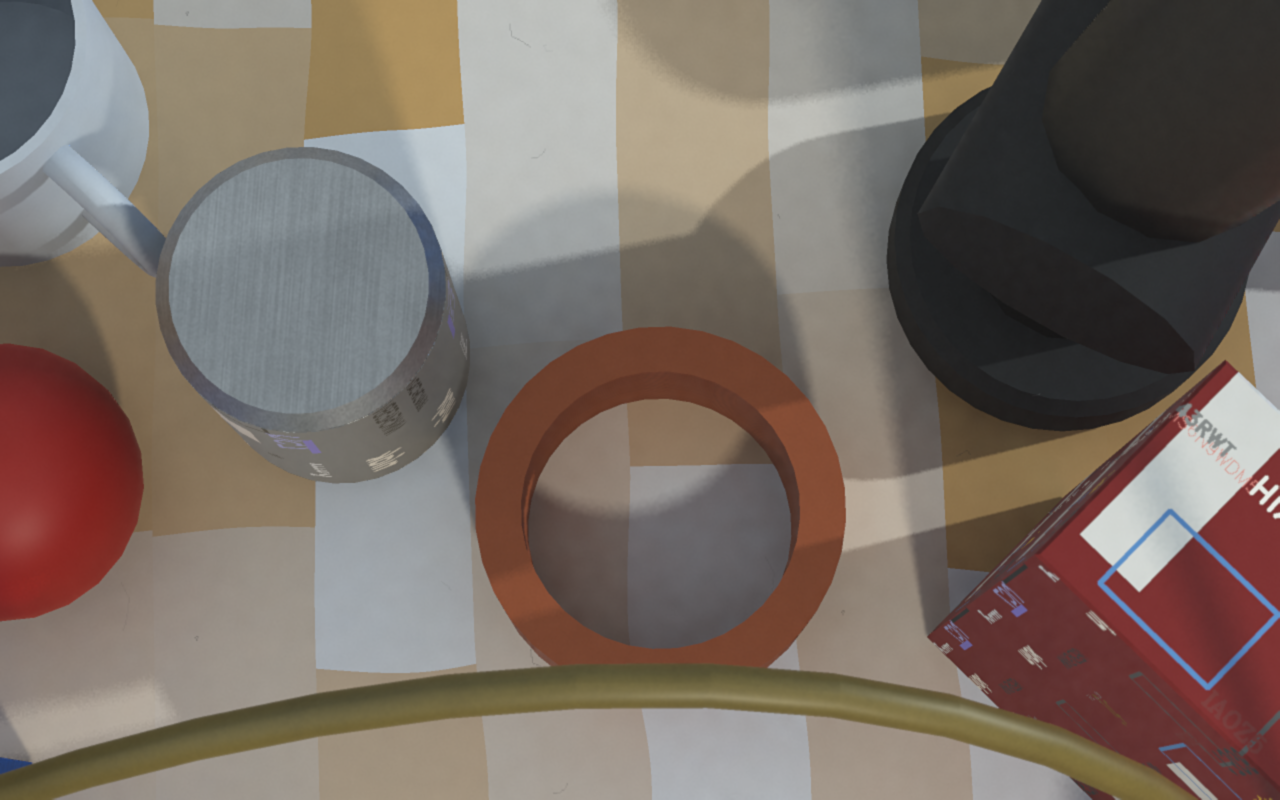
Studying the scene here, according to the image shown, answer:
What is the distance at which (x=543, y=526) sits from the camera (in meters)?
0.821

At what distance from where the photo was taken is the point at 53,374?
2.530ft

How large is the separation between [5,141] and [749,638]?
0.266 meters

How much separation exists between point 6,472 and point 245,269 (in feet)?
0.300

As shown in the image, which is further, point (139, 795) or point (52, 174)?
point (139, 795)

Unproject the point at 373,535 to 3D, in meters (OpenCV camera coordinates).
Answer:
(-0.077, 0.039, 0.821)

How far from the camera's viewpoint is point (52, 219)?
2.619ft

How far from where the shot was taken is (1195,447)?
591 mm

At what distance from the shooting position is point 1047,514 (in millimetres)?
811

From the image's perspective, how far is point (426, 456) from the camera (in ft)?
2.704

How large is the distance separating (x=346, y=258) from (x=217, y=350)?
40 mm

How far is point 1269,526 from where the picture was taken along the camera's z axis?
58.9 centimetres

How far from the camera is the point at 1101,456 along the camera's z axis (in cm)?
82.4

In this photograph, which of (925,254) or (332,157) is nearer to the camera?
(332,157)

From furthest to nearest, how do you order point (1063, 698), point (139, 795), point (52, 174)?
point (139, 795), point (52, 174), point (1063, 698)

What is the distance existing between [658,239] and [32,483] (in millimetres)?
197

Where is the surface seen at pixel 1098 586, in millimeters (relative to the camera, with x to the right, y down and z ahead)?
(95, 38, 587)
